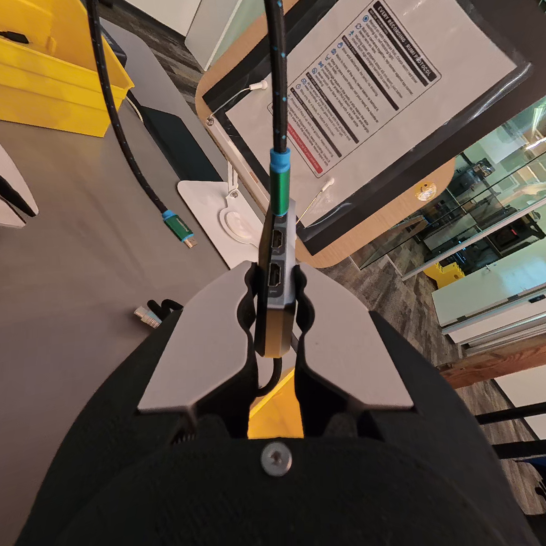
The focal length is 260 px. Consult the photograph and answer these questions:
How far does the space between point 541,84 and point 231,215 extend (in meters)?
0.473

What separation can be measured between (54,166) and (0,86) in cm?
8.4

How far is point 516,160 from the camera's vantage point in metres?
4.502

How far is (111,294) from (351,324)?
302mm

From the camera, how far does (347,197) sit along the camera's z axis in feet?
1.135

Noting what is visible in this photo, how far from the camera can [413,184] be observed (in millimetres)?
322

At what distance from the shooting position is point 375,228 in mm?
343

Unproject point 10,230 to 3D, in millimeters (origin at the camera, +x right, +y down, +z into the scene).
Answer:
(-267, -43, 273)

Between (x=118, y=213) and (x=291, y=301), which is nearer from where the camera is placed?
(x=291, y=301)

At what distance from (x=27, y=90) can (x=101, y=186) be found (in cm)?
11.6

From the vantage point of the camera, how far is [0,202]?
20.0 cm

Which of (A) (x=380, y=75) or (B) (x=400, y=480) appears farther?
(A) (x=380, y=75)

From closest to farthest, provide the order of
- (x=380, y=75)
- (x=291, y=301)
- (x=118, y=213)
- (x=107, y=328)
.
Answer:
(x=291, y=301), (x=107, y=328), (x=380, y=75), (x=118, y=213)

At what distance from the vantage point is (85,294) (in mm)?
285

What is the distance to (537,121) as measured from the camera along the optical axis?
4.238 metres

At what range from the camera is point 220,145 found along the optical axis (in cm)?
37.6

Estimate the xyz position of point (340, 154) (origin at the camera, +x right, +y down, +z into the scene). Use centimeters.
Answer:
(9.1, -15.8, 34.4)

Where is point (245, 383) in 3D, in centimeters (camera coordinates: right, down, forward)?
(-0.7, 3.1, 7.1)

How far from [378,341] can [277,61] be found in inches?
3.80

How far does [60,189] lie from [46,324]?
6.99 inches

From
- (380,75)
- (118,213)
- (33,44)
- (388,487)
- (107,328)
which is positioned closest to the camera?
(388,487)

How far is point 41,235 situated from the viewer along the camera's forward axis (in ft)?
0.947
